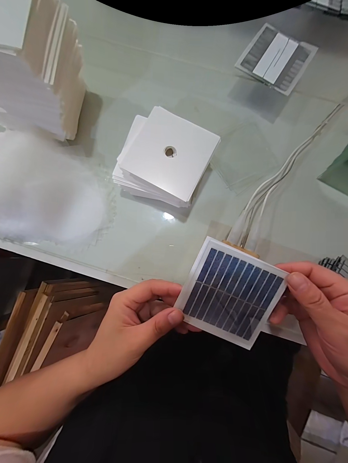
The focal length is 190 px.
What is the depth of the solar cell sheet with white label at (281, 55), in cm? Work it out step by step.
Edges: (250, 42), (303, 73)
Actual span ≈ 9.1 cm
Apparent span = √((303 − 250)² + (73 − 42)²) = 61 px
Distance from the camera = focal length × actual span / apparent span = 190 × 9.1 / 61 = 28.3 cm
